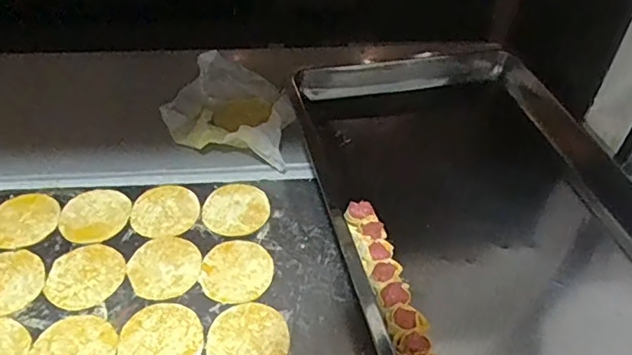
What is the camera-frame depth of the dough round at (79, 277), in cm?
60.0
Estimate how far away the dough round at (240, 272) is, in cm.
61.1
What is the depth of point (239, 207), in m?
0.68
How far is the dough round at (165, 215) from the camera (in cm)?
67.2
